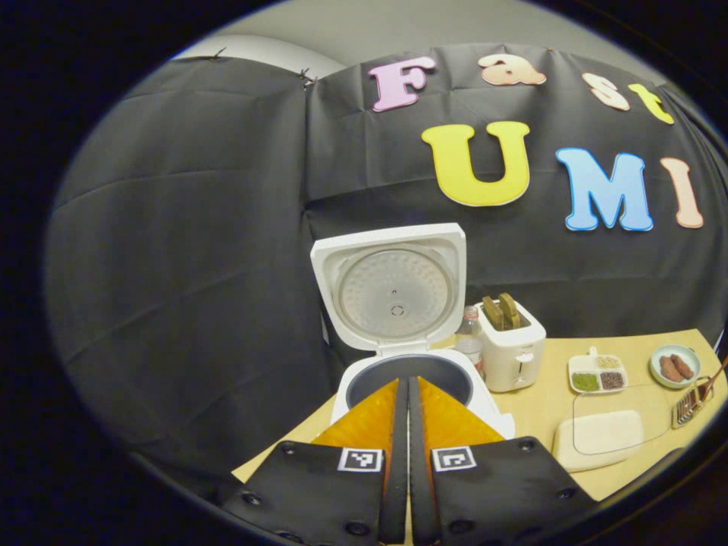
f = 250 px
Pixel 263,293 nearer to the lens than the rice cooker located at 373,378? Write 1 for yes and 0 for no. 0
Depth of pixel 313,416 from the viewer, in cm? 48.4 centimetres
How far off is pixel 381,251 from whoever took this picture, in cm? 39.3 centimetres
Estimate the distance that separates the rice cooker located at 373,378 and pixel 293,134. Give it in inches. 44.0 inches
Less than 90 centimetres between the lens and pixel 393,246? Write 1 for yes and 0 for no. 1
